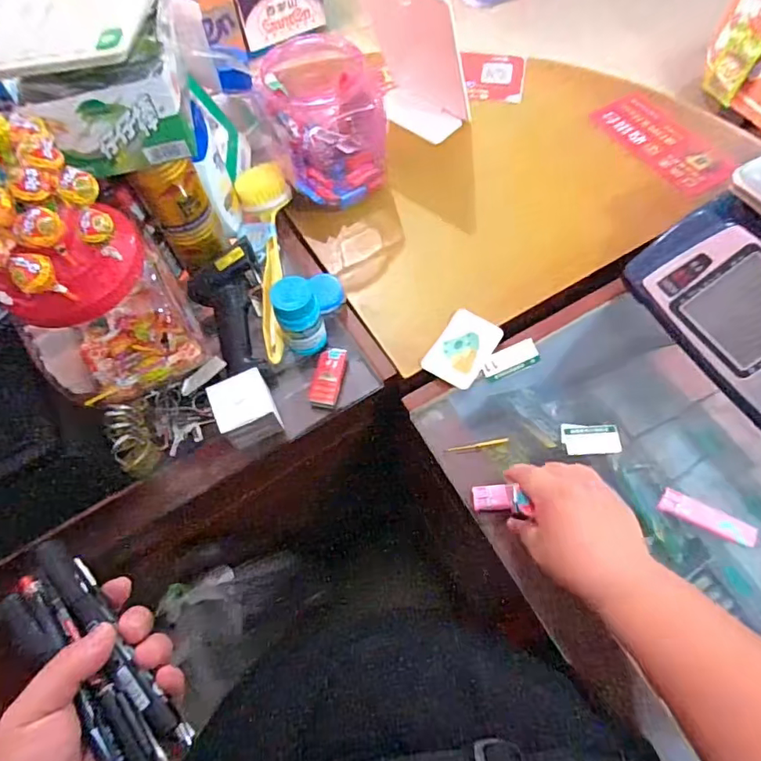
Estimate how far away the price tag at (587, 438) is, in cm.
53.0
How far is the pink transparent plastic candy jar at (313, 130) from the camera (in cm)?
63.0
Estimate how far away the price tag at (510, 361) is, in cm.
56.6
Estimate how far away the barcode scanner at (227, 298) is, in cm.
58.5
